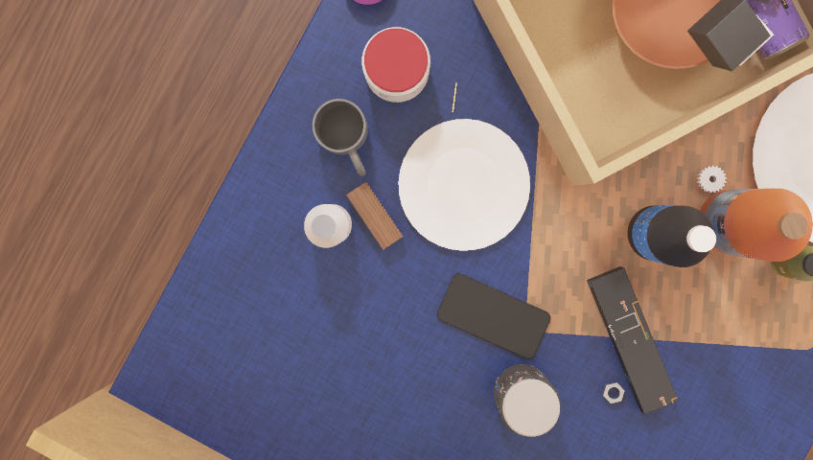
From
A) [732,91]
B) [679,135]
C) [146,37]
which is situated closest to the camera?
[679,135]

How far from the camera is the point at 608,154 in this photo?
184.6 cm

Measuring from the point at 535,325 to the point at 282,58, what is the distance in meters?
1.024

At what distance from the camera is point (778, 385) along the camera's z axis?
1856 mm

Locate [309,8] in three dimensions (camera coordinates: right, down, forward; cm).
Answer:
(-19.0, -43.4, 265.5)

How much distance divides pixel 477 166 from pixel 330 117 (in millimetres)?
211

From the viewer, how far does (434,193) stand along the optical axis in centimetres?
184.8

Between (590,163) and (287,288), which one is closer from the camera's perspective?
(590,163)

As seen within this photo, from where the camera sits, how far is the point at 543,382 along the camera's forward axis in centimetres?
170.9

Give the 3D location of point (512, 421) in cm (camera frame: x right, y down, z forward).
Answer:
(13.3, 24.1, 170.9)

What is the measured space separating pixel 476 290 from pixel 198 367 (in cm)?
39.4

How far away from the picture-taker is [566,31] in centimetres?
184.3

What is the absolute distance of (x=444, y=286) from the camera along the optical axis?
1.854m

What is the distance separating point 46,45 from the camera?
2.658 meters

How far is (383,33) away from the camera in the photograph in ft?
5.610

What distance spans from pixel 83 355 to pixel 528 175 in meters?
1.199

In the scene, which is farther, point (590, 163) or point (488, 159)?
point (488, 159)
